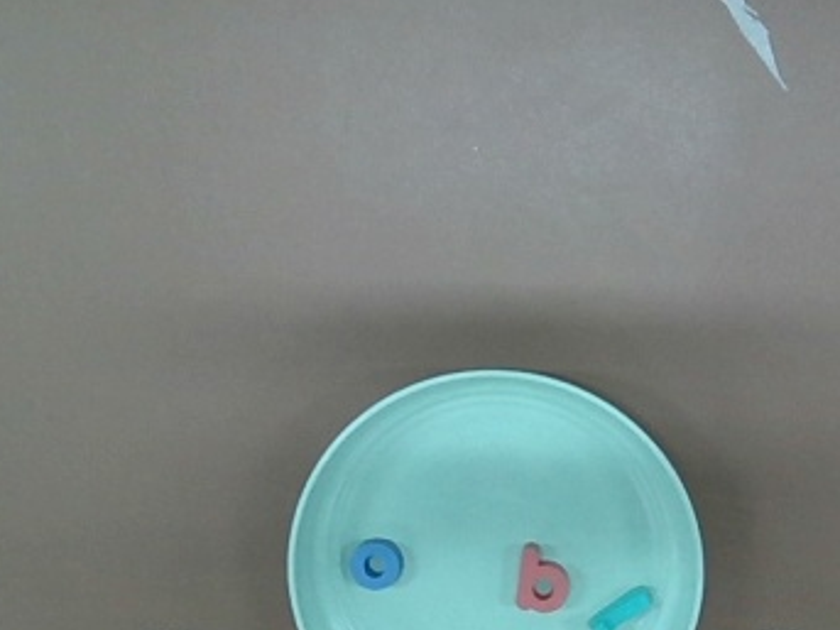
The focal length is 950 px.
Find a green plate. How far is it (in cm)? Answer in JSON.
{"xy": [473, 466], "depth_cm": 47.0}
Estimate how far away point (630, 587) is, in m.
0.473
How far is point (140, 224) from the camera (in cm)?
46.6
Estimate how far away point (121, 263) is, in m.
0.468
